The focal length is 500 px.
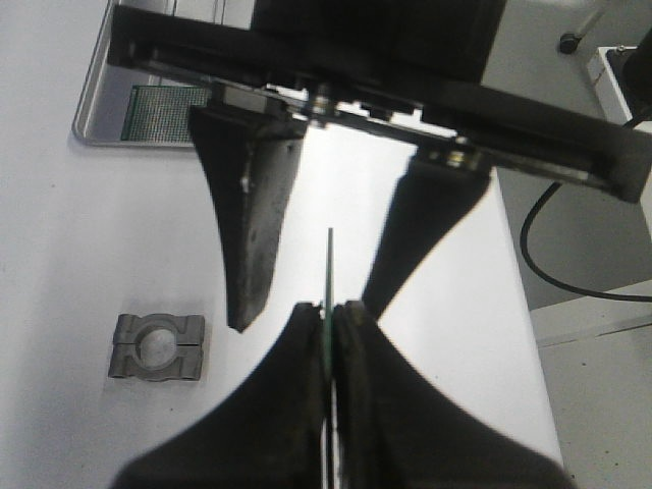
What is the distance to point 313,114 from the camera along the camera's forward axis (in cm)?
15.3

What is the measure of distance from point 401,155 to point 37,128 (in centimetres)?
26.5

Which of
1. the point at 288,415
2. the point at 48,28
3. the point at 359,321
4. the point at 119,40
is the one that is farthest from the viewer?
the point at 48,28

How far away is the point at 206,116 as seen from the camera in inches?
5.87

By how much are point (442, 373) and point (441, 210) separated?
0.622 feet

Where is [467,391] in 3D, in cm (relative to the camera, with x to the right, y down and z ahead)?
(8.6, 10.3, 31.0)

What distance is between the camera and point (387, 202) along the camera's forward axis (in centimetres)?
36.9

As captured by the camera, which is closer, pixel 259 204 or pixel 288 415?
pixel 288 415

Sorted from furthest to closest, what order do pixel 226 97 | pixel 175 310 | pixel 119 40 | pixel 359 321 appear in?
pixel 175 310 → pixel 226 97 → pixel 119 40 → pixel 359 321

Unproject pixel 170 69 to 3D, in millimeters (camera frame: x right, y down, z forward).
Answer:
(-41, -40, 132)

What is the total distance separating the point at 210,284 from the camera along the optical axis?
325 mm

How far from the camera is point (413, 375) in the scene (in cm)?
8.1

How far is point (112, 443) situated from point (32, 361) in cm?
6.8

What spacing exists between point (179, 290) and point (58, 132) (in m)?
0.150

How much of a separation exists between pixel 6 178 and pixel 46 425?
0.165 meters

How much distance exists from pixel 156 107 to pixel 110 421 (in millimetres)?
225

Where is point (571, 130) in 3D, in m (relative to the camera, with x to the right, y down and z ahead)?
(0.062, -0.023, 0.128)

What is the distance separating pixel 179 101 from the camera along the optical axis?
0.391 metres

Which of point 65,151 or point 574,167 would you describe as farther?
point 65,151

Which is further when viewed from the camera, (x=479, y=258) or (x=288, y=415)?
(x=479, y=258)

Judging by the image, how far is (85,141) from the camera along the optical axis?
14.02 inches

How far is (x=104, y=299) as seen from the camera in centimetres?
31.2

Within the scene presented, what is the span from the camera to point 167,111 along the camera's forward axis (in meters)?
0.387
